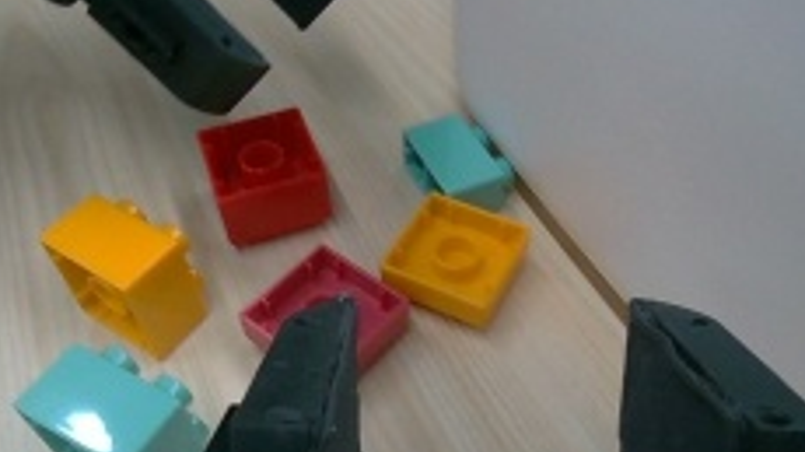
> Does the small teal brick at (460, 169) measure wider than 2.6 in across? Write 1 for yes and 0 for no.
0
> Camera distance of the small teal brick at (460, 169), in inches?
8.9 in
